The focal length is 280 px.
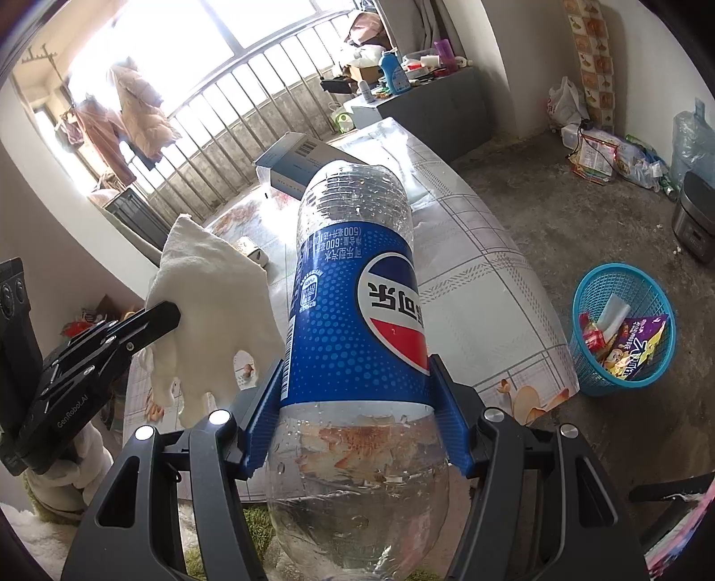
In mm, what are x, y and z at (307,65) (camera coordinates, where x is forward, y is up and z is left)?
(1653, 1889, 389)

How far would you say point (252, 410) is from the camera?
80 mm

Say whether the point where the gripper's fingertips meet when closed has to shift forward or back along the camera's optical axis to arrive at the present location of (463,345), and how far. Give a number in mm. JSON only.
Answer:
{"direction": "forward", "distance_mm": 57}

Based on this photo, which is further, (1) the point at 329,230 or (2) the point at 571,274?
(2) the point at 571,274

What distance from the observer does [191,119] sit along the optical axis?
5.483 feet

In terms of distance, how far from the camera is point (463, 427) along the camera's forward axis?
0.229ft

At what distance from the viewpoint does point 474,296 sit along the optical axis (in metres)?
0.205

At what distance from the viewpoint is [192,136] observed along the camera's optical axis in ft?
5.841

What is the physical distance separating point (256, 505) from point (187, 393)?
0.393 ft

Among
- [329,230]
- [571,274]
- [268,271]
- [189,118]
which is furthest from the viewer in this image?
[189,118]

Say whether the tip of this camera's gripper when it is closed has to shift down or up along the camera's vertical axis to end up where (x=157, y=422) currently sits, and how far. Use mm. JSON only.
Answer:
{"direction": "down", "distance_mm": 144}

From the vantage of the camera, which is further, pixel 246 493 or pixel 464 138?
pixel 464 138

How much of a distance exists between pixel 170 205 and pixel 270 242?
254.9 centimetres

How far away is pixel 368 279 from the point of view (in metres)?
0.099

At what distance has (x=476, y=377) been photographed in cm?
16.8

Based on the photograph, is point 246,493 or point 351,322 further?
point 246,493

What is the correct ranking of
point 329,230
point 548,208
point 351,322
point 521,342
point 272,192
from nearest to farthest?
point 351,322 < point 329,230 < point 521,342 < point 272,192 < point 548,208

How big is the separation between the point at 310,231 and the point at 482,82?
146.7 centimetres

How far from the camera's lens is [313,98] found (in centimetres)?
189.4

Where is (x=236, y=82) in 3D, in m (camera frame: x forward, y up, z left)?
(1.582, 1.742, 0.969)

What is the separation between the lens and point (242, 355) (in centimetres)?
28.4

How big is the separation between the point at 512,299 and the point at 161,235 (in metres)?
2.037

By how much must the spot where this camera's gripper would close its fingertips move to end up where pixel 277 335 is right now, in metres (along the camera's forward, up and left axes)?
(0.060, 0.008, 0.056)

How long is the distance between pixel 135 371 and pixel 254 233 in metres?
0.369

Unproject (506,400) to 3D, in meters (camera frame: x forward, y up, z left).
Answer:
(0.150, -0.068, -0.098)

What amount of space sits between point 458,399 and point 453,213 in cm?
23.2

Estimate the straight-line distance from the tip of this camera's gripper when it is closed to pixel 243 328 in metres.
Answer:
0.090
